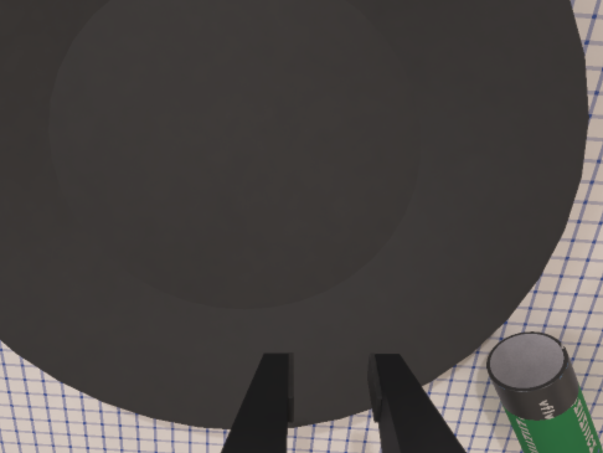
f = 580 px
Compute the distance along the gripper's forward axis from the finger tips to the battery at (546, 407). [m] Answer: 0.061
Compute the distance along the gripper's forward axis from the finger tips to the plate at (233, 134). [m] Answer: 0.094
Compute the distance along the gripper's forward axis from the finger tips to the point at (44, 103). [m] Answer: 0.095
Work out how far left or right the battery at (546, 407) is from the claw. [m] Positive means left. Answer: -0.093
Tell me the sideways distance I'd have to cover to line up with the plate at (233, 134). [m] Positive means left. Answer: 0.031
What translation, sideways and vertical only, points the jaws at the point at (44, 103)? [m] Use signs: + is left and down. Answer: [0.100, -0.036]
